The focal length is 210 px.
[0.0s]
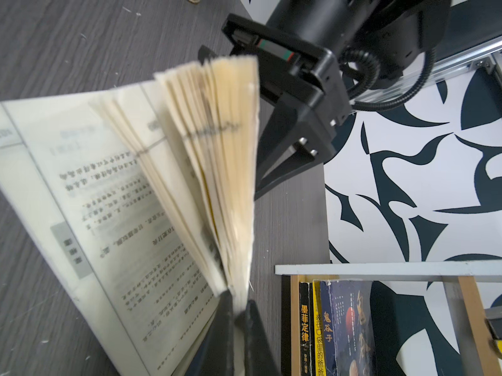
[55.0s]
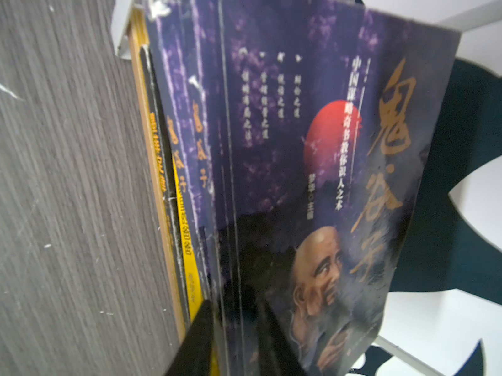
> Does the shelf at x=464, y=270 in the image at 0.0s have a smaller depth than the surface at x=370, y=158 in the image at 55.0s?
Nope.
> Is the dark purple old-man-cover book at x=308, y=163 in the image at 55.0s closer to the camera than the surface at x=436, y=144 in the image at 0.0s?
Yep.
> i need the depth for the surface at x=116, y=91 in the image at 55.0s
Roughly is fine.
0.13 m.
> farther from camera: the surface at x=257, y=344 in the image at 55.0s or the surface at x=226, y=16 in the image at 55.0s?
The surface at x=257, y=344 in the image at 55.0s.
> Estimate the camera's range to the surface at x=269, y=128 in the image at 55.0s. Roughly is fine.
0.07 m.
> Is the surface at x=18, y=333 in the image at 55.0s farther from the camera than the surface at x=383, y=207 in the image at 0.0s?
Nope.
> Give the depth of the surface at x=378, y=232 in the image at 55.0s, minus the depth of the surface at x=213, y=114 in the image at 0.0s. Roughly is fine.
0.05 m.
